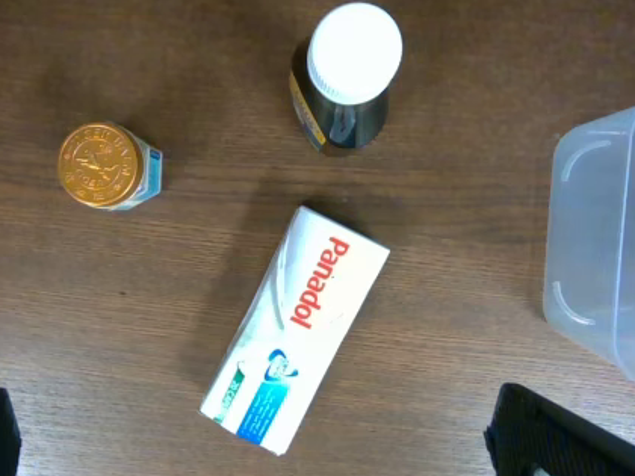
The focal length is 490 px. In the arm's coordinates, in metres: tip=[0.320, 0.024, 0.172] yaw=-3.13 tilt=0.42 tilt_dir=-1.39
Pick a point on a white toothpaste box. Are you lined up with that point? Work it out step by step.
White toothpaste box: at (328, 260)
Spot straight below the gripper: (279, 295)
Gap right in the picture ≈ 0.024 m
Gap up in the picture ≈ 0.018 m
Picture right, in the arm's axes = (cos(yaw), sin(yaw)) = (cos(-3.13), sin(-3.13)) = (-1.000, -0.012)
Picture up, in the arm's axes = (-sin(yaw), cos(yaw)) = (0.012, -1.000)
Move = gap right * picture right + gap up * picture up = 0.024 * (-1.000, -0.012) + 0.018 * (0.012, -1.000) = (-0.024, -0.018) m
New position = tip + move = (0.320, 0.024) + (-0.024, -0.018) = (0.296, 0.006) m
Distance to move = sqrt((-0.024)^2 + (-0.018)^2) = 0.030 m
Lined up (within 0.02 m)? 0.030 >= 0.02, so no
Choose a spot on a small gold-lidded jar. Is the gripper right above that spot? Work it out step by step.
Small gold-lidded jar: at (111, 165)
Spot straight below the gripper: (279, 295)
Gap right in the picture ≈ -0.077 m
Gap up in the picture ≈ 0.063 m
Picture right, in the arm's axes = (cos(yaw), sin(yaw)) = (cos(-3.13), sin(-3.13)) = (-1.000, -0.012)
Picture up, in the arm's axes = (-sin(yaw), cos(yaw)) = (0.012, -1.000)
Move = gap right * picture right + gap up * picture up = -0.077 * (-1.000, -0.012) + 0.063 * (0.012, -1.000) = (0.078, -0.062) m
New position = tip + move = (0.320, 0.024) + (0.078, -0.062) = (0.398, -0.038) m
Distance to move = sqrt(0.078^2 + (-0.062)^2) = 0.100 m
Lined up (within 0.02 m)? 0.100 >= 0.02, so no
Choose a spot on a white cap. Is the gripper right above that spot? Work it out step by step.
White cap: at (356, 41)
Spot straight below the gripper: (279, 295)
Gap right in the picture ≈ 0.027 m
Gap up in the picture ≈ 0.097 m
Picture right, in the arm's axes = (cos(yaw), sin(yaw)) = (cos(-3.13), sin(-3.13)) = (-1.000, -0.012)
Picture up, in the arm's axes = (-sin(yaw), cos(yaw)) = (0.012, -1.000)
Move = gap right * picture right + gap up * picture up = 0.027 * (-1.000, -0.012) + 0.097 * (0.012, -1.000) = (-0.026, -0.097) m
New position = tip + move = (0.320, 0.024) + (-0.026, -0.097) = (0.294, -0.073) m
Distance to move = sqrt((-0.026)^2 + (-0.097)^2) = 0.100 m
Lined up (within 0.02 m)? 0.100 >= 0.02, so no
